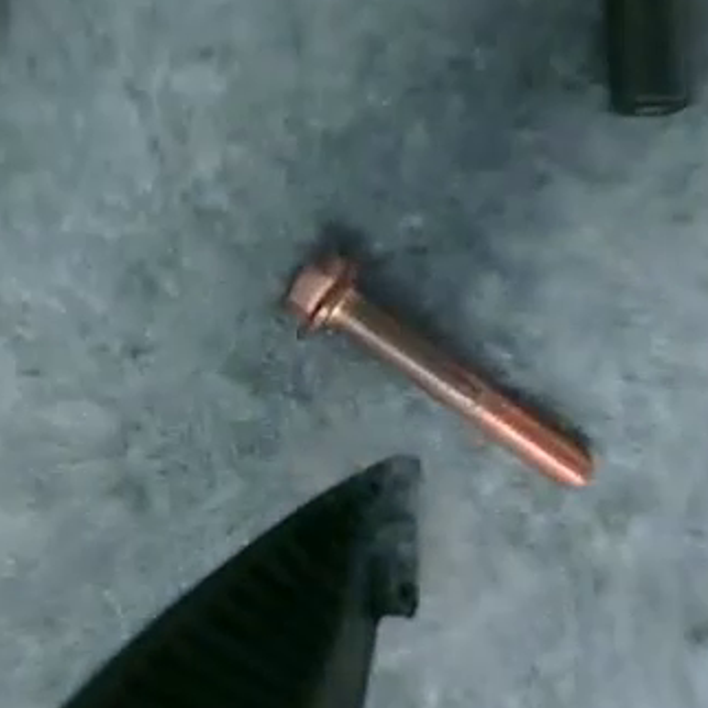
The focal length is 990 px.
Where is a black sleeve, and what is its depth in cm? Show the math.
Position in the image: (643, 29)
Endpoints: (604, 30), (683, 23)
Span in pixels = sqrt((683 - 604)^2 + (30 - 23)^2) = 79 px
Real span: about 1.7 cm
Distance = focal length * real span / span in pixels = 990 * 1.7 / 79 = 21.3 cm
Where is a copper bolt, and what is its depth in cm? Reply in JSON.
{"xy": [436, 370], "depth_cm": 20.5}
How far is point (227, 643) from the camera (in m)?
0.094
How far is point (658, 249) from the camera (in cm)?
22.4
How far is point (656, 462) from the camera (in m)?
0.222
